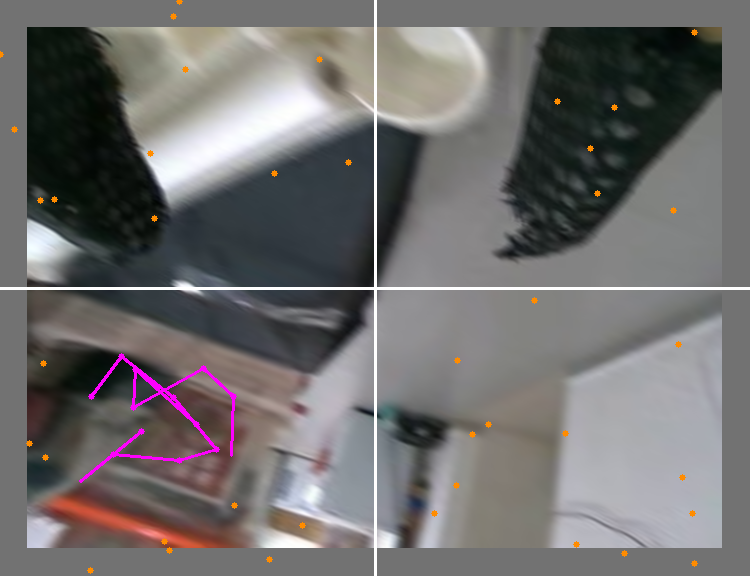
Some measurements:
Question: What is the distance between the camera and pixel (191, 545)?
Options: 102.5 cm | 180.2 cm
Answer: 102.5 cm

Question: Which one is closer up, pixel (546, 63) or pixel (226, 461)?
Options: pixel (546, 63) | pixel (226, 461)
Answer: pixel (546, 63)

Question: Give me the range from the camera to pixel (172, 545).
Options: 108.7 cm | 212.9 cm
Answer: 108.7 cm

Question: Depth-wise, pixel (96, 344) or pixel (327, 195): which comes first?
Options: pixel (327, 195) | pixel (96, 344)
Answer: pixel (327, 195)

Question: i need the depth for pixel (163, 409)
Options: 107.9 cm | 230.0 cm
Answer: 107.9 cm

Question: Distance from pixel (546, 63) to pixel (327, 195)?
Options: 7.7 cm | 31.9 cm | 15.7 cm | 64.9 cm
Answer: 31.9 cm

